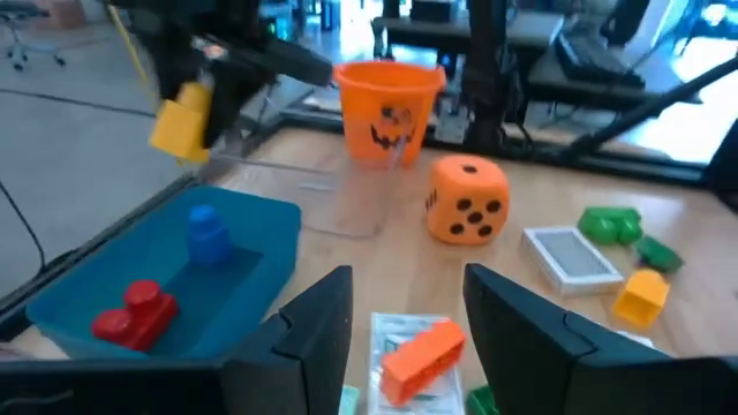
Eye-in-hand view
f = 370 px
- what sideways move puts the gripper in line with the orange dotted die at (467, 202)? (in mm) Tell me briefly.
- About 91 mm to the right.
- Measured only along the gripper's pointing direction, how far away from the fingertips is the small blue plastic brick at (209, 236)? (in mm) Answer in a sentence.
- It's 235 mm.
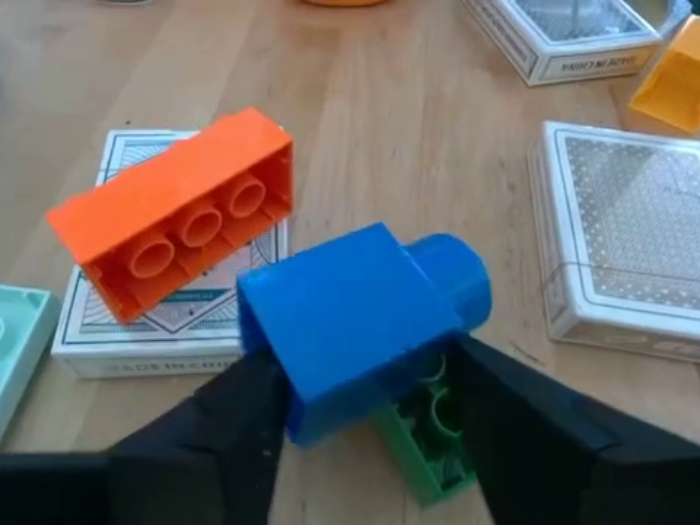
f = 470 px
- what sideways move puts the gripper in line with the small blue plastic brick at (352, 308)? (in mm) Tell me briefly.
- About 4 mm to the left.
